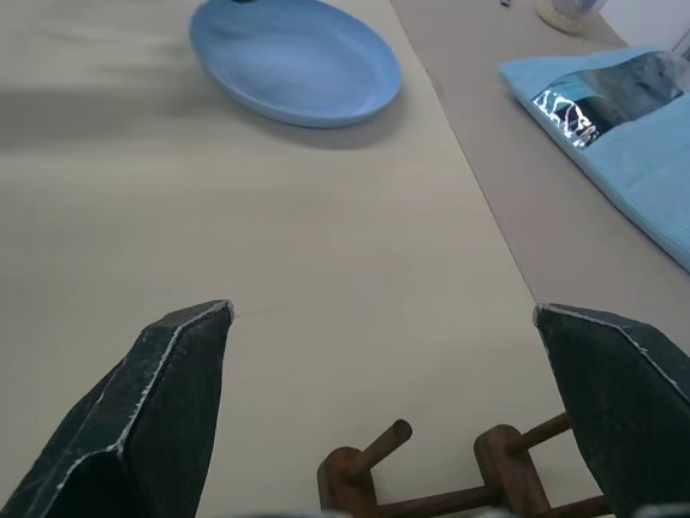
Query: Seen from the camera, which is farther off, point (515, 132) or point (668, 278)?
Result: point (515, 132)
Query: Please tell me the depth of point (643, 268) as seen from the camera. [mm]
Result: approx. 424 millimeters
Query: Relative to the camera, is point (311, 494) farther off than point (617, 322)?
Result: yes
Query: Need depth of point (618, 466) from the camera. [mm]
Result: approx. 75 millimeters
